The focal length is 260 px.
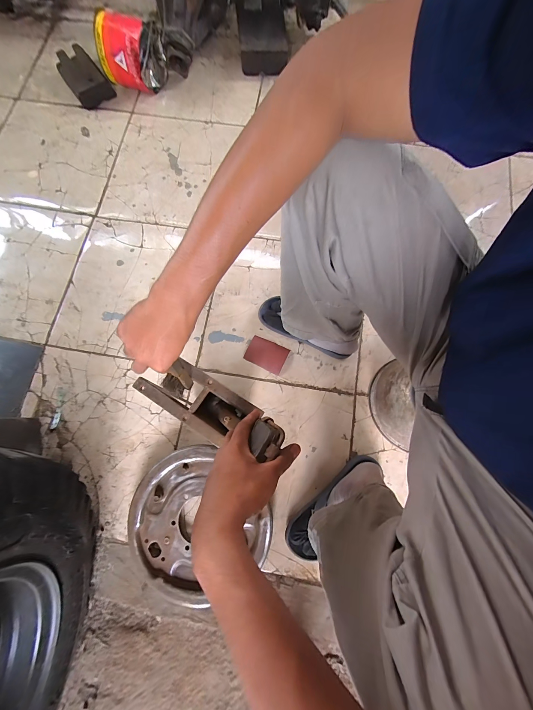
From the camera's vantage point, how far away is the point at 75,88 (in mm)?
815

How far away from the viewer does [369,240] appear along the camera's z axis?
0.275 meters

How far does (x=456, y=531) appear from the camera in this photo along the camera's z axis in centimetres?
25.3

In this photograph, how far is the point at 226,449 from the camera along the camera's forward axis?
29.6 cm

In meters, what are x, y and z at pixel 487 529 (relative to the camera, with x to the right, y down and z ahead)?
(0.206, 0.163, 0.244)

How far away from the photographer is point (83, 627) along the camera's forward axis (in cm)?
55.6

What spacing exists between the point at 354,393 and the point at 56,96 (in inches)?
50.68

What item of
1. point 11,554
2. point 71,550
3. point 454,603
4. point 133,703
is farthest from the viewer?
point 133,703

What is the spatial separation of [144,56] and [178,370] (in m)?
0.949

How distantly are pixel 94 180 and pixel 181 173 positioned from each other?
0.844 ft

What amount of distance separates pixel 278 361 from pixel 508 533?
1.619ft

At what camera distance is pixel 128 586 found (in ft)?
1.878

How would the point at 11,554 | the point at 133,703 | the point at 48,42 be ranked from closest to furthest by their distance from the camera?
1. the point at 11,554
2. the point at 133,703
3. the point at 48,42

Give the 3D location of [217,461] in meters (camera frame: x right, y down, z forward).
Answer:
(-0.053, 0.117, 0.285)

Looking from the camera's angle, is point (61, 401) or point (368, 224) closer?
point (368, 224)

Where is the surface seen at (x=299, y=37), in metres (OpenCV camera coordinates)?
(0.107, -1.023, 0.842)

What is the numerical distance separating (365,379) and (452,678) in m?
0.523

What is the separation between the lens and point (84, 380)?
66.5cm

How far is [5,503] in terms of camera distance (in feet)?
1.033

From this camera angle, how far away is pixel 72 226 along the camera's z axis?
0.751 meters

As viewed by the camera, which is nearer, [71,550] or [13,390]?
[71,550]

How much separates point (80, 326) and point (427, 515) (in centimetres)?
81.9

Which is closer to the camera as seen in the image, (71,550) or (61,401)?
(71,550)
